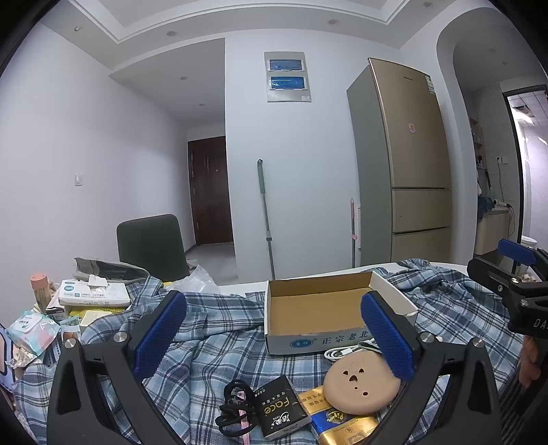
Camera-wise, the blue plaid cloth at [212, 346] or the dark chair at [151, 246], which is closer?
It looks like the blue plaid cloth is nearer.
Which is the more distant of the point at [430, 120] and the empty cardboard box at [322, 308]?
The farther one is the point at [430, 120].
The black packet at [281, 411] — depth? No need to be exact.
Somewhere near 14cm.
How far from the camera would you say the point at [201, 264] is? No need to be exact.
About 305cm from the camera.
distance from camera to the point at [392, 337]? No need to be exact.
7cm, roughly.
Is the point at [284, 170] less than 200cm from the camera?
yes
